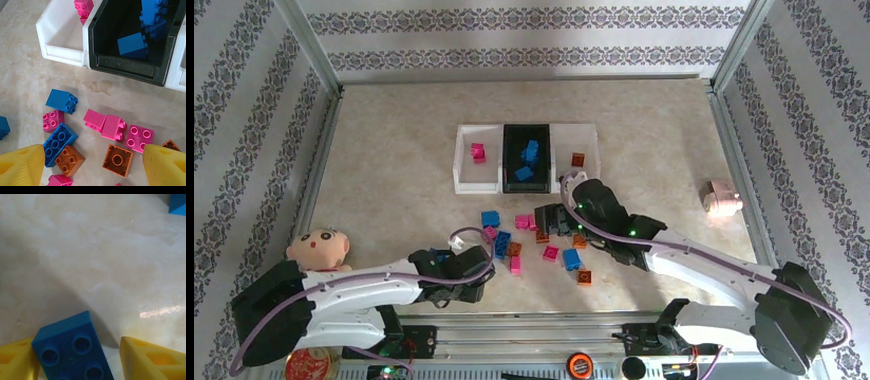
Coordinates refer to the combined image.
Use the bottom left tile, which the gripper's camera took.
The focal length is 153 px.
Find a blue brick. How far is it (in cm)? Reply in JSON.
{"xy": [71, 353], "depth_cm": 7.1}
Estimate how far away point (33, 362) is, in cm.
7.7
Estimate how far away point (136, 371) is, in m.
0.068
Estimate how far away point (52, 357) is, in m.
0.072
